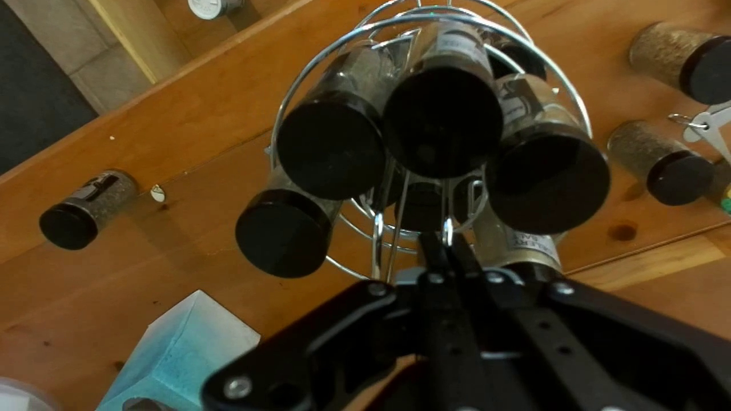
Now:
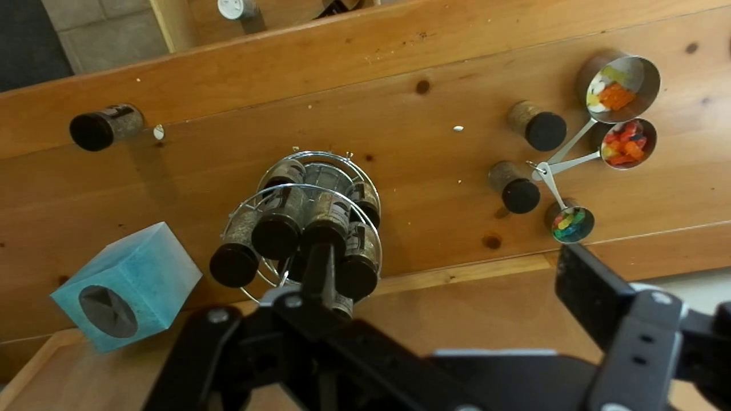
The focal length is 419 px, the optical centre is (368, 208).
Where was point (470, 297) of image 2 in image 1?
hidden
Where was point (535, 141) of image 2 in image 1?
[697, 87]
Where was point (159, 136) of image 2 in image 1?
[159, 198]
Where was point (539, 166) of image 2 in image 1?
[695, 121]
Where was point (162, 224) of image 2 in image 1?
[197, 293]
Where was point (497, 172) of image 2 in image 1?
[623, 142]
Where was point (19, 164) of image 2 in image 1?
[27, 261]
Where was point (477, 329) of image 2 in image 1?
hidden
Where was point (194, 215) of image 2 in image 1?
[230, 276]
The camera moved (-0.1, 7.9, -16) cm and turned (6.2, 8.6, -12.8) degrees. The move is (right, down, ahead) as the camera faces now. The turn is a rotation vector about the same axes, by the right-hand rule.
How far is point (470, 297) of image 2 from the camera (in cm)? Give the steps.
Match in image 1: hidden, so can't triangulate
Depth ≈ 60.5 cm
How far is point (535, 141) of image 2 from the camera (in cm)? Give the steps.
Match in image 1: (697, 87)
Lens distortion: small
Without the rotation = (697, 87) rotated by (-6.2, -8.6, 12.8) degrees = (613, 204)
Disparity in x = 613 − 535 = 78 px
Pixels from centre = 613 − 368 = 245 px
Depth = (focal length × move right − pixels from centre × move ahead) ÷ disparity = (419 × (-0.1) − 245 × (-16)) ÷ 78 = (-41.9 − (-3920)) ÷ 78 = 3878.1 ÷ 78 = 49.7 cm
